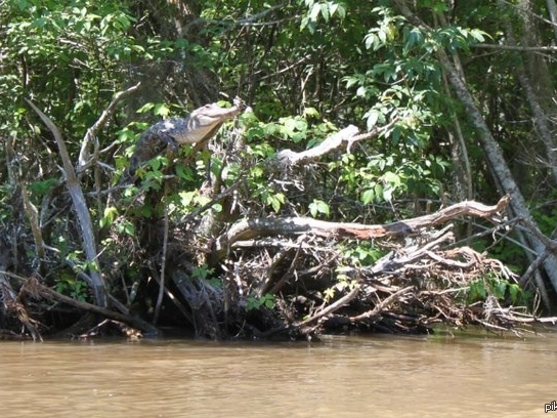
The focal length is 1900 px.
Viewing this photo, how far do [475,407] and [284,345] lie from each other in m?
5.31

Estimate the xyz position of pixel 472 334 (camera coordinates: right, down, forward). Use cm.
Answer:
(195, 126, 1913)

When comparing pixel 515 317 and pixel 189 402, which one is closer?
pixel 189 402

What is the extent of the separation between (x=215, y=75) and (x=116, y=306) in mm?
5474

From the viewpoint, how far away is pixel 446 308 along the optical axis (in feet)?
60.9

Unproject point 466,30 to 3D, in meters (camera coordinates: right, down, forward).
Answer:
(1.91, -1.82, 19.36)

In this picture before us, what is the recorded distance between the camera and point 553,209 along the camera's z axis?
25.4 meters

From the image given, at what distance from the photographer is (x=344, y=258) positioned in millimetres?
17348

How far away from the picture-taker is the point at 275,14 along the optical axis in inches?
922

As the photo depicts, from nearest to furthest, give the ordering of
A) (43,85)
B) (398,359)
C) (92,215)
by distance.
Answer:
1. (398,359)
2. (92,215)
3. (43,85)

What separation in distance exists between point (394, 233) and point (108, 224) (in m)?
2.56

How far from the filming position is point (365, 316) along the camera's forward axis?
58.1 feet

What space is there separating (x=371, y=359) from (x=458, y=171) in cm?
732

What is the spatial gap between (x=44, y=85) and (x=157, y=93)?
318cm

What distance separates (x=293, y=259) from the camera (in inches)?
705

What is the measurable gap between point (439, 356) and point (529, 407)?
4346mm

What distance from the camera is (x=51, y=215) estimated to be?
726 inches

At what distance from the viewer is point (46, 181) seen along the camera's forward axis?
1817 cm

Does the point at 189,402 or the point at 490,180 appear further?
the point at 490,180

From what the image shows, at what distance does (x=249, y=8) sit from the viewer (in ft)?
76.3

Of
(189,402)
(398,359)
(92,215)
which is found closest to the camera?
(189,402)

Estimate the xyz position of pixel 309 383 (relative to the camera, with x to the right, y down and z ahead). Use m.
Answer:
(0.22, 1.20, 13.10)

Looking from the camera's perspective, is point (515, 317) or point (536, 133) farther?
point (536, 133)
